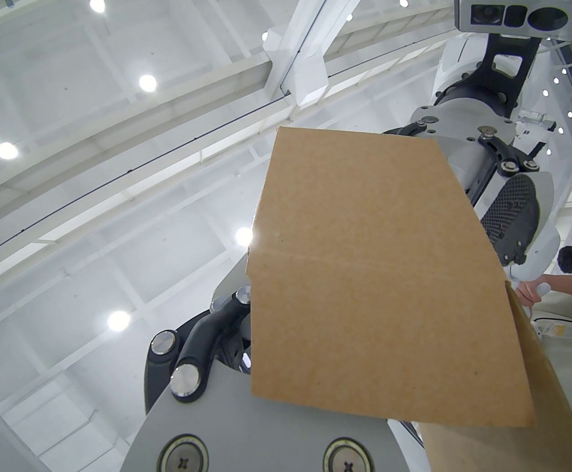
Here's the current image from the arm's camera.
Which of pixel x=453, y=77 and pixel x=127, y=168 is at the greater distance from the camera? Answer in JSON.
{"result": "pixel x=127, y=168"}
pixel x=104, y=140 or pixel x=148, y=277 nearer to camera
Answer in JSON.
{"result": "pixel x=104, y=140"}
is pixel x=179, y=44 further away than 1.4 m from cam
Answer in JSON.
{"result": true}
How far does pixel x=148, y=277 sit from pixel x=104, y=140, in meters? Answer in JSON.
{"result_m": 2.06}
